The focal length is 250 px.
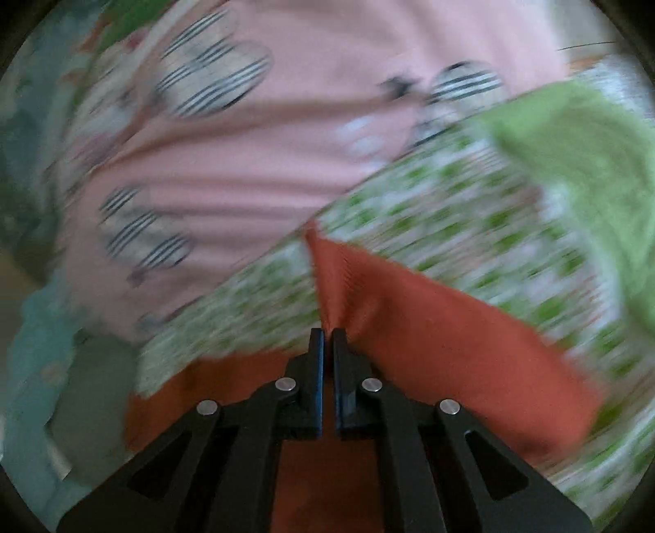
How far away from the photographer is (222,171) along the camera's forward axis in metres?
0.309

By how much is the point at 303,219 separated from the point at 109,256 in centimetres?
40.5

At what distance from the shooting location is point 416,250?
226 millimetres

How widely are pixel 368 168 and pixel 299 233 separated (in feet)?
0.437

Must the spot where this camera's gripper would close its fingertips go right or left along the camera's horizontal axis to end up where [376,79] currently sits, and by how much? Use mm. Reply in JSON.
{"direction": "right", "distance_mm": 59}

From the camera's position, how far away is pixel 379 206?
27.9cm

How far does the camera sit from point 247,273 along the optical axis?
402 mm

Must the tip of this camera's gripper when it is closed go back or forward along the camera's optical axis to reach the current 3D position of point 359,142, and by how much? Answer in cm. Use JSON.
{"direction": "forward", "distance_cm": 15.0}

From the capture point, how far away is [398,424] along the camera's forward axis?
59 mm

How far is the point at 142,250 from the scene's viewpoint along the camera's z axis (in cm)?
37.2

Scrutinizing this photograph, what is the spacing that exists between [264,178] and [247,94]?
119mm

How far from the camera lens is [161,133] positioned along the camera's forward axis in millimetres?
285

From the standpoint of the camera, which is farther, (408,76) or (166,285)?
(166,285)

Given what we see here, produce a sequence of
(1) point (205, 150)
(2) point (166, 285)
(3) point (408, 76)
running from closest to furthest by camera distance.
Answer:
(3) point (408, 76) < (1) point (205, 150) < (2) point (166, 285)

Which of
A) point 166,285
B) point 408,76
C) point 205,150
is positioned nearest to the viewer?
point 408,76

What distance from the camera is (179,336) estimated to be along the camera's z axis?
46.7cm

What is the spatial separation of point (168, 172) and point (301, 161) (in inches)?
8.22

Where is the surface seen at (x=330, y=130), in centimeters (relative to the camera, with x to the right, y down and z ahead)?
(0.7, -17.2, 27.5)

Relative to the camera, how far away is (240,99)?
10.17 inches

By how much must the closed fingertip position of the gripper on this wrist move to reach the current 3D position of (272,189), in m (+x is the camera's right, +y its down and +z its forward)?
(-0.073, -0.147, 0.196)

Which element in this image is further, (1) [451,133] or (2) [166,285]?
(2) [166,285]

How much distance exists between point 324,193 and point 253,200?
0.103 m

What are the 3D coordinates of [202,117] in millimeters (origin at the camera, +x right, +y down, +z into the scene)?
(-171, -214, 272)

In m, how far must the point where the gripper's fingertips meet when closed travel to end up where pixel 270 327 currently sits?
0.207

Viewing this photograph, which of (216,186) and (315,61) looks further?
(216,186)

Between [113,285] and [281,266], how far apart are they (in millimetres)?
413

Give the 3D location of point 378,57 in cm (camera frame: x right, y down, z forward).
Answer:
(6.3, -25.4, 21.5)
